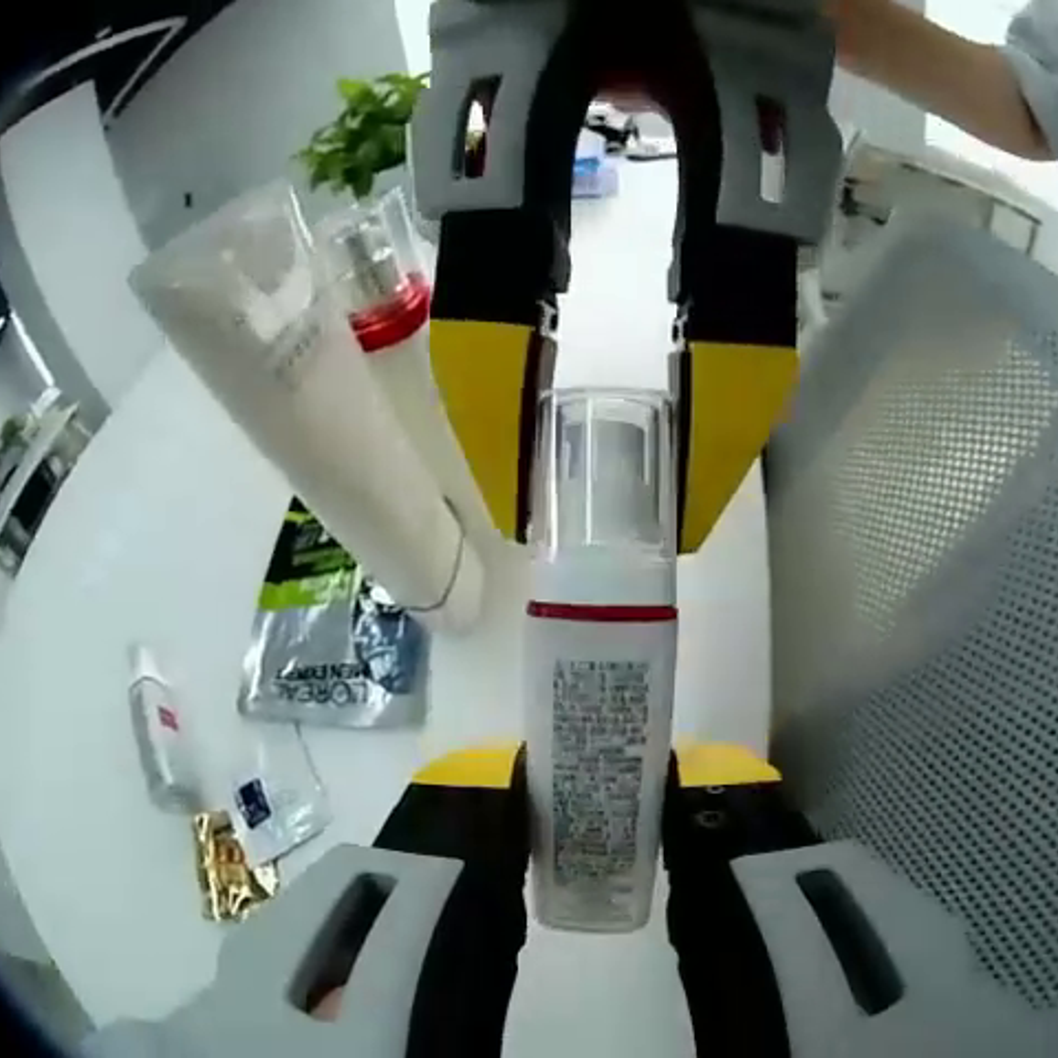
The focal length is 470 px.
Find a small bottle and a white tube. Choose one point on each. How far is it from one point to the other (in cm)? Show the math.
Small bottle: at (375, 274), depth ~ 12.1 cm
White tube: at (602, 616), depth ~ 7.9 cm
Offset in the image plane ~ 12.0 cm
Depth offset = 12.1 - 7.9 = 4.2 cm
Total distance = sqrt(offset in the image plane**2 + depth offset**2) = sqrt(12.0**2 + 4.2**2) = 12.7 cm
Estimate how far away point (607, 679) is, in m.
0.081
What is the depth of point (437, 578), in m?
0.168
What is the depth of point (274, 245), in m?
0.080
